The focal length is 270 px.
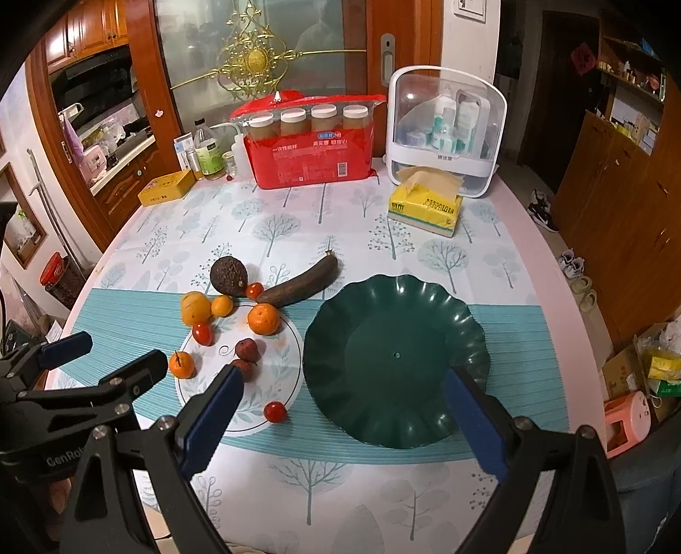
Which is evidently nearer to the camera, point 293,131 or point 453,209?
point 453,209

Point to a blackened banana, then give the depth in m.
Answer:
[298, 283], 0.375 m

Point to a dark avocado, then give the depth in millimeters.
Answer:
[228, 276], 366 millimeters

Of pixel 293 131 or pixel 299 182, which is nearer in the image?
pixel 293 131

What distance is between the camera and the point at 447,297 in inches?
14.01

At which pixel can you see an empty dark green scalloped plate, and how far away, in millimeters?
[393, 358], 321 millimeters

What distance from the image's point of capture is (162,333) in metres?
0.362

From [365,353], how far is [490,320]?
0.203 meters

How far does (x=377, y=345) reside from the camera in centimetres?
33.4

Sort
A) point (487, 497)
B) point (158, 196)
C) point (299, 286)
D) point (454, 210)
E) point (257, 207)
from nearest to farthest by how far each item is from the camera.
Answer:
point (487, 497) < point (299, 286) < point (454, 210) < point (257, 207) < point (158, 196)

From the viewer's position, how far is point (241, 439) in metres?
0.262

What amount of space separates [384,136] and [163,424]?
2.428ft

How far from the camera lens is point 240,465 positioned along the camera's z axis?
24.0 cm

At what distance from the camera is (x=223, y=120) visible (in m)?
0.646

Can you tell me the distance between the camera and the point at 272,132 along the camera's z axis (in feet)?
1.604

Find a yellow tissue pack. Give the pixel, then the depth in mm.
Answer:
[427, 203], 454 mm

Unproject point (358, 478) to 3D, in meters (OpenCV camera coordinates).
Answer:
(0.019, 0.225, 0.231)

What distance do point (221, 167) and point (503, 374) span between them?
829 mm

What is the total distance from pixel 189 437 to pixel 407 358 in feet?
0.970

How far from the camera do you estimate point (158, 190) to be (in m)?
0.617

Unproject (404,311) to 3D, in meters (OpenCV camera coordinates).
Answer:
(0.091, 0.049, 0.365)
